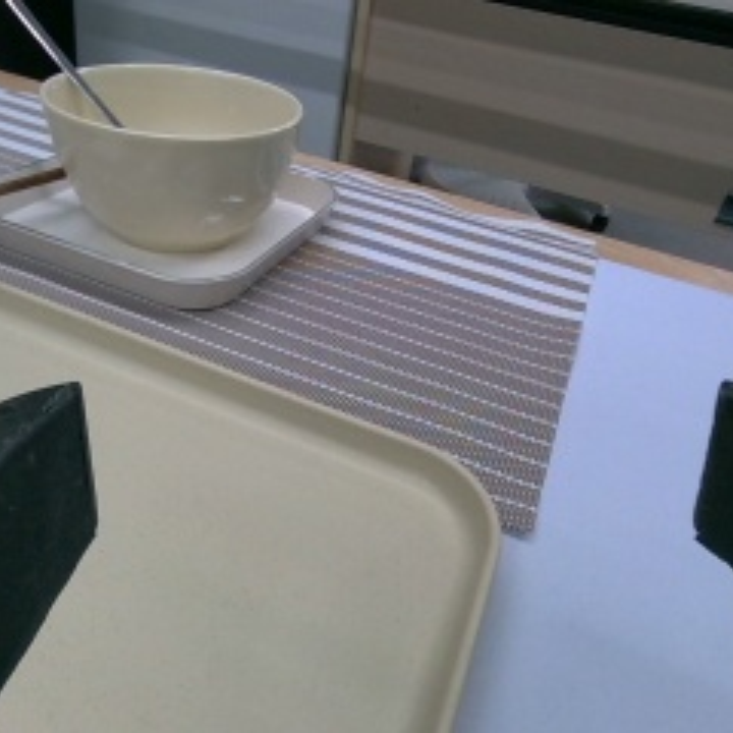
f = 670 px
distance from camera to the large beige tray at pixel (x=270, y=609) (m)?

about 0.173 meters

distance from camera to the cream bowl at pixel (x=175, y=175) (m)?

about 0.278 meters

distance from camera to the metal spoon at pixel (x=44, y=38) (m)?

about 0.321 meters

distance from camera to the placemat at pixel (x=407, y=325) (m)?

about 0.303 meters

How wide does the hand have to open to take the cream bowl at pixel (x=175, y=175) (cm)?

about 10.2 centimeters

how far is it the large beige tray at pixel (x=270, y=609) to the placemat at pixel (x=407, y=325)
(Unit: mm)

about 162 millimeters

